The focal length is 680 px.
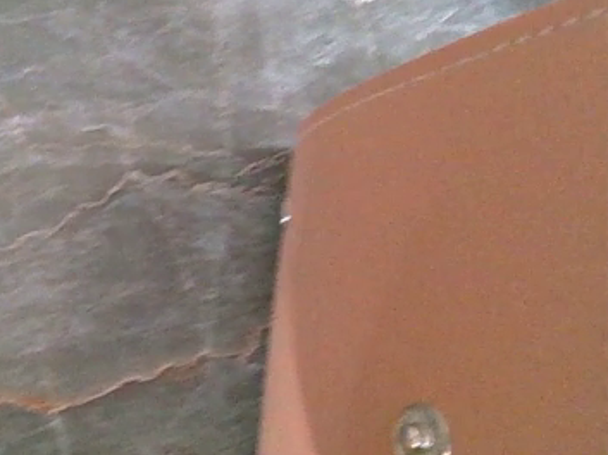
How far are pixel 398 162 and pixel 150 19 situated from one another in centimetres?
6.0

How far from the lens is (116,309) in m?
0.121

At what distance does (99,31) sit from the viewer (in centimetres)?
12.4

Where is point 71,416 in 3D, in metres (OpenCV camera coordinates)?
(-0.041, 0.033, 0.114)

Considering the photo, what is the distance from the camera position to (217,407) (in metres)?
0.133

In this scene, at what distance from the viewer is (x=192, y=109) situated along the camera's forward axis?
0.135m

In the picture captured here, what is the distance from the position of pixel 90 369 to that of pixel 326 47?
0.090 metres

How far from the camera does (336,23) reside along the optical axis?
16.3 cm

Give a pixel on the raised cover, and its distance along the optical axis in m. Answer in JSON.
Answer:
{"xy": [479, 311], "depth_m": 0.086}

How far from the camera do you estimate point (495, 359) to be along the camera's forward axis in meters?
0.083

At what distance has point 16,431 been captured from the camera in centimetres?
10.8

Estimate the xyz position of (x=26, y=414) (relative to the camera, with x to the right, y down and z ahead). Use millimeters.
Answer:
(-47, 32, 109)

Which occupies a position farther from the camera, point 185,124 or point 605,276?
point 185,124

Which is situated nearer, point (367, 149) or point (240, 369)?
point (367, 149)

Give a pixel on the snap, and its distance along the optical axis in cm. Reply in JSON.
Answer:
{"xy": [422, 440], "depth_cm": 9.0}

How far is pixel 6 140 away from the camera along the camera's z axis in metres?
0.111

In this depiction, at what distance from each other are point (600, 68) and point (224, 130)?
0.259ft

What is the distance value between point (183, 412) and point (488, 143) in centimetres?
7.6

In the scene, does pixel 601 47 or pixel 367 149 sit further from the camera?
pixel 367 149
